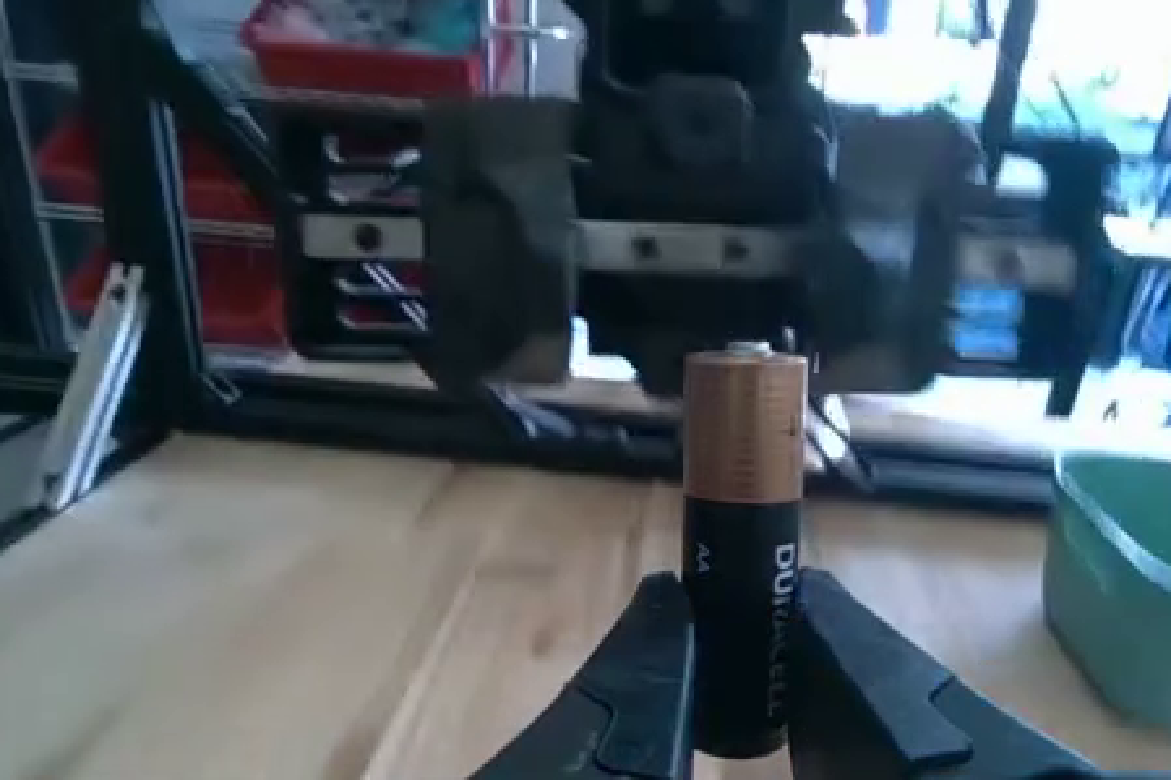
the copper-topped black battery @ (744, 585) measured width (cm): 1.3
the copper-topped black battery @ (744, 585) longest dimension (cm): 4.9
